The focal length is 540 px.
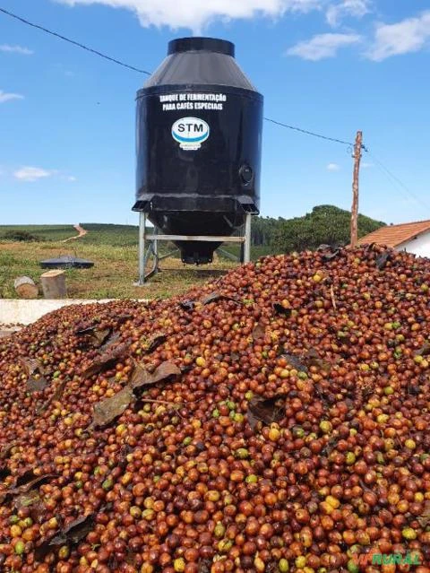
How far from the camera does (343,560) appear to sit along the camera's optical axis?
2.96 m

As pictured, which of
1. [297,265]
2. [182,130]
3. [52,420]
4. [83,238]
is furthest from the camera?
[83,238]

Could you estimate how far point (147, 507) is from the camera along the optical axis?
338 centimetres

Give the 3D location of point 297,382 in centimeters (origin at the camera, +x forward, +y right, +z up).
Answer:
(412, 63, -73)

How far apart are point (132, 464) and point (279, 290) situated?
8.62 ft

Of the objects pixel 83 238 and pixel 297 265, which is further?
pixel 83 238

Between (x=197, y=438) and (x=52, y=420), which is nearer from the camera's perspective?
(x=197, y=438)

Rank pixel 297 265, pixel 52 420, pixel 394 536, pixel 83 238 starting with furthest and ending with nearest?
1. pixel 83 238
2. pixel 297 265
3. pixel 52 420
4. pixel 394 536

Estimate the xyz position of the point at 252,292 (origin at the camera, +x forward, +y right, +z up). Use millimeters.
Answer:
(5895, 404, -68)

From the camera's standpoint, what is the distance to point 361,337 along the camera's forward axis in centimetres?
490

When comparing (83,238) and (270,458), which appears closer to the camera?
(270,458)

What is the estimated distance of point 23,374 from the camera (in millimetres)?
6180

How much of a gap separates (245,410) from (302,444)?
553 mm

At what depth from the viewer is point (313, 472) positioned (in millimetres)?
3432

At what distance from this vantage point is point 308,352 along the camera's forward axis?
461 centimetres

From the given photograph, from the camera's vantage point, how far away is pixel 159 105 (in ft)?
45.6

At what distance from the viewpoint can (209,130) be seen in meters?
13.7

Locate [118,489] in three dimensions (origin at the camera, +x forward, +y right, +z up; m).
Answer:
(3.60, -0.64, -1.34)

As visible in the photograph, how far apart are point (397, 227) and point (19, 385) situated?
29.1 meters

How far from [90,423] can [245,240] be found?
10.9 metres

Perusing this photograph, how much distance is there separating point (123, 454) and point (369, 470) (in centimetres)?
168

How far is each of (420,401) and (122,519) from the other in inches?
91.8

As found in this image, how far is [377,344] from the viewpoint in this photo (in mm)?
4836
